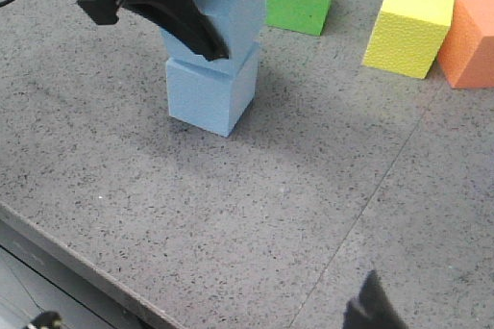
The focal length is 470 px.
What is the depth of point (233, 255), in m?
0.352
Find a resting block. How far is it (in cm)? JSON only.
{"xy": [414, 20], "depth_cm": 41.8}
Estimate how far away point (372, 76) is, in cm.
46.3
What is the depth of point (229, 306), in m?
0.330
